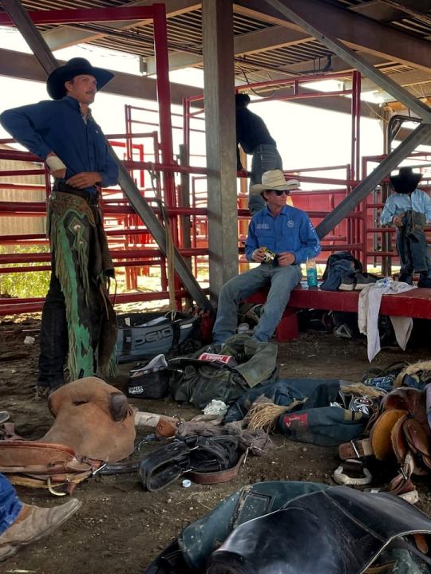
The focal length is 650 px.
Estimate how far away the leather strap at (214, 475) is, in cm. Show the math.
Edge pixels: (187, 477), (246, 456)
Physical span ~ 29.0 cm
Apparent span = sqrt((246 - 187)**2 + (477 - 456)**2) = 63 px
Depth = focal length * physical span / apparent span = 650 * 29.0 / 63 = 299.2 cm
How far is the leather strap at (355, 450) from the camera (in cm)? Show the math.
Edge pixels: (338, 451), (371, 447)
Physical span ~ 16.8 cm
Apparent span = sqrt((371 - 338)**2 + (451 - 447)**2) = 33 px
Depth = focal length * physical span / apparent span = 650 * 16.8 / 33 = 330.9 cm
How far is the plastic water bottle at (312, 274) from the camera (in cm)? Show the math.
Edge pixels: (310, 260), (312, 288)
Physical span ~ 27.5 cm
Apparent span = sqrt((312 - 310)**2 + (288 - 260)**2) = 28 px
Depth = focal length * physical span / apparent span = 650 * 27.5 / 28 = 638.4 cm
